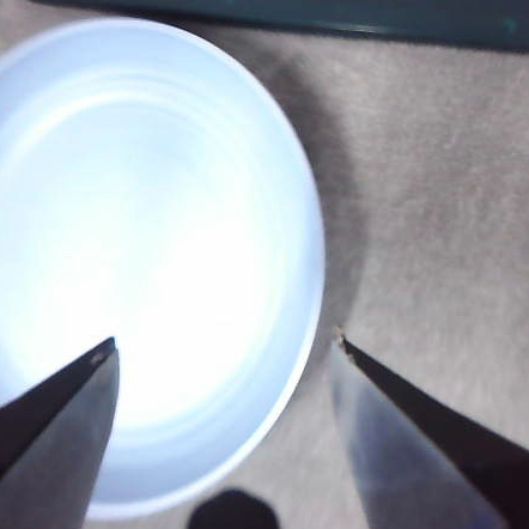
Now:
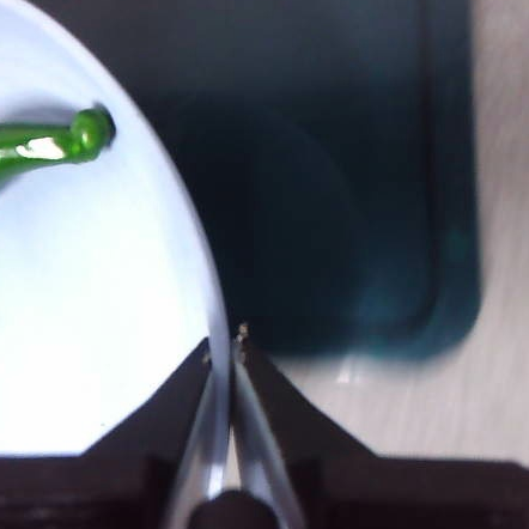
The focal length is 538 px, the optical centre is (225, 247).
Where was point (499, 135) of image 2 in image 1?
out of view
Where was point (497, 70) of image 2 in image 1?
out of view
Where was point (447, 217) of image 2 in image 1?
out of view
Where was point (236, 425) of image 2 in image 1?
on the gripper
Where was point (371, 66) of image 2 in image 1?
out of view
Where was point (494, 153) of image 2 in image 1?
out of view
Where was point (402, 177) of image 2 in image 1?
out of view
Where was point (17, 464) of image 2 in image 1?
on the gripper
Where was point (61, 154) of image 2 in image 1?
out of view
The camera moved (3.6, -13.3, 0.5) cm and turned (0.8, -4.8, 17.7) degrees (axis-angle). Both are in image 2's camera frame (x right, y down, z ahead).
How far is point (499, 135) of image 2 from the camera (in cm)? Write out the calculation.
Match in image 1: out of view, so can't triangulate
Estimated depth ≈ 16.2 cm
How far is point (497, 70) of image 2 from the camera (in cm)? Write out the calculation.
Match in image 1: out of view, so can't triangulate
Estimated depth ≈ 16.2 cm
